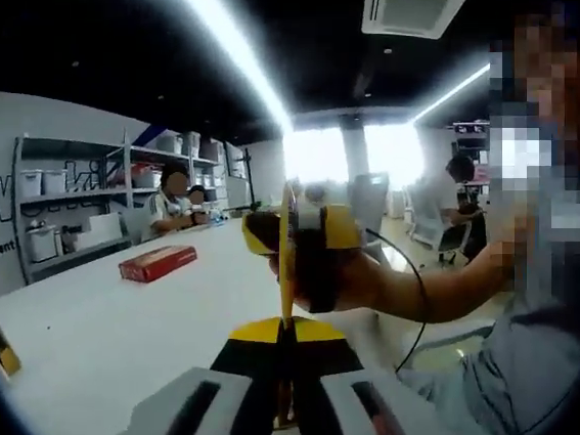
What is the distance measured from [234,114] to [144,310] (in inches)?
178.10

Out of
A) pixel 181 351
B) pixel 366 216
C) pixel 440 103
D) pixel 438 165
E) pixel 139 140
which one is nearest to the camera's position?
pixel 181 351

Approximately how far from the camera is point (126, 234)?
1.978 meters

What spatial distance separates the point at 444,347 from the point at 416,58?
3615 mm

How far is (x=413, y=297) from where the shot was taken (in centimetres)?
24.3

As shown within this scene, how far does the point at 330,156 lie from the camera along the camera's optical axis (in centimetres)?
501.1

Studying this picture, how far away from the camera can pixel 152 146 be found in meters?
3.083

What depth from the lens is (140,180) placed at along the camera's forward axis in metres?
2.595

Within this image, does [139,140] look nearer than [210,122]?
Yes

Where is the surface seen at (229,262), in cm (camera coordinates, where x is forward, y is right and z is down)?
(64.6, -18.7, 13.9)

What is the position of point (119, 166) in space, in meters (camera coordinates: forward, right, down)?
(2.251, -2.364, -0.706)

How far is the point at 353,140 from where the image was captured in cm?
489.9

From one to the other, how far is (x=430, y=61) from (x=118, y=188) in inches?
186.18

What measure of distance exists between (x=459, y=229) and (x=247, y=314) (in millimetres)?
1792

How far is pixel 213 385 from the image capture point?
54 mm

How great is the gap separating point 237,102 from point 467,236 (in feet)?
13.522

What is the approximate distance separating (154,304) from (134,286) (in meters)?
0.180

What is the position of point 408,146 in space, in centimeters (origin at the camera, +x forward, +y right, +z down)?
(467.4, 297.5, -178.3)

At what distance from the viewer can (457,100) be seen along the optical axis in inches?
125.04

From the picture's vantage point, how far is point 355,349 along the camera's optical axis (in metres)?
0.210

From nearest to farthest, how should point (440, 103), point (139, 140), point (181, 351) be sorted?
1. point (181, 351)
2. point (139, 140)
3. point (440, 103)

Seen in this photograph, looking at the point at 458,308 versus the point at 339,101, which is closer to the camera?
the point at 458,308

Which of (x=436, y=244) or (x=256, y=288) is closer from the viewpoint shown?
(x=256, y=288)
